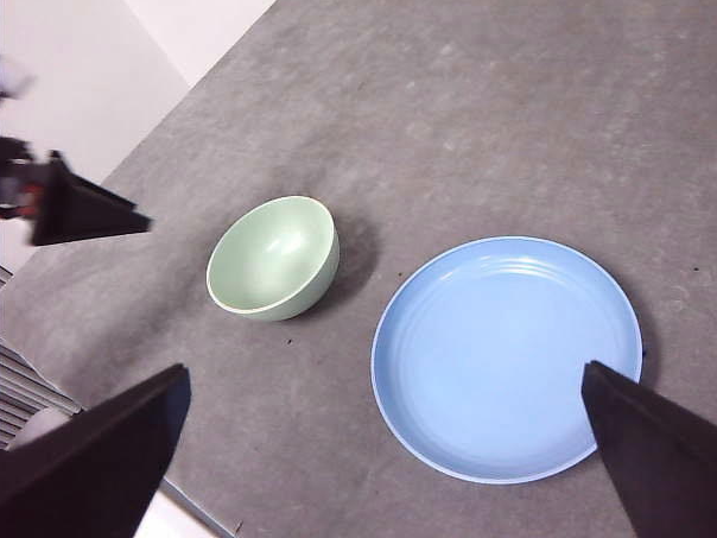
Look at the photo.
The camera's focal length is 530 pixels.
Is the target, the plate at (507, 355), left or right of where the fingers are?
Right.
What's the along-axis gap between the gripper tips and the plate? Use metres.
0.254 m.
